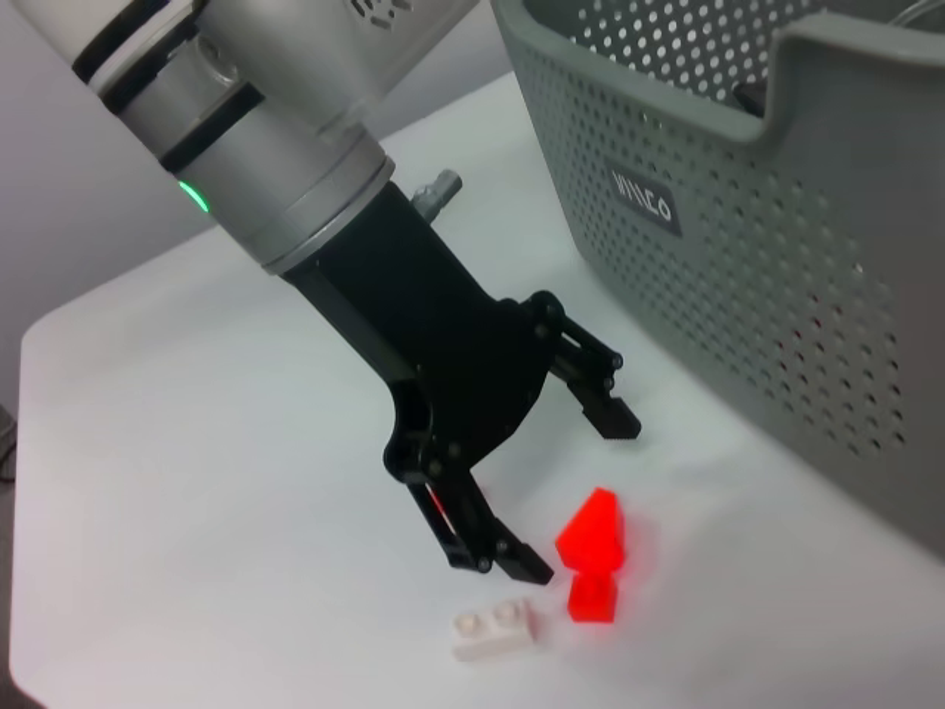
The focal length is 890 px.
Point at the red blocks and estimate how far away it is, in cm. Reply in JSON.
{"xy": [591, 532], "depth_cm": 34.9}
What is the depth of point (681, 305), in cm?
37.2
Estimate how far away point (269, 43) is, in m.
0.23
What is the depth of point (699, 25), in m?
0.51
